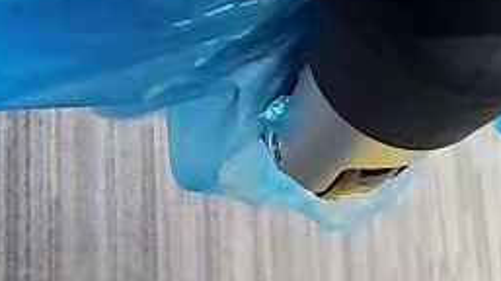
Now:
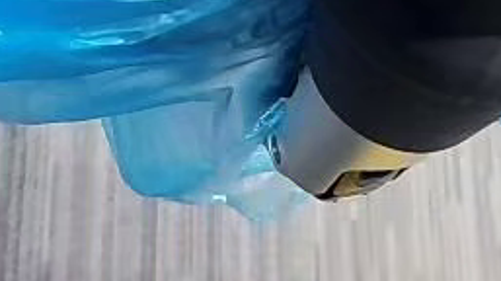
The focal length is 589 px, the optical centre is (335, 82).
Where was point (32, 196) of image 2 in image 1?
[37, 135]
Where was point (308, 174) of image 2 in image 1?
on the gripper
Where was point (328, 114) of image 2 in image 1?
on the gripper
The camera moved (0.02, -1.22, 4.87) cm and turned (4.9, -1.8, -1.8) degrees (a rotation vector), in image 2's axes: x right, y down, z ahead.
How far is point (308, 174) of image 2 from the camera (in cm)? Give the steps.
In image 1: it moves with the camera, so can't triangulate
Estimated depth ≈ 14.9 cm
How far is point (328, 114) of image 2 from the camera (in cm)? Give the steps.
In image 1: it moves with the camera, so can't triangulate
Estimated depth ≈ 12.2 cm
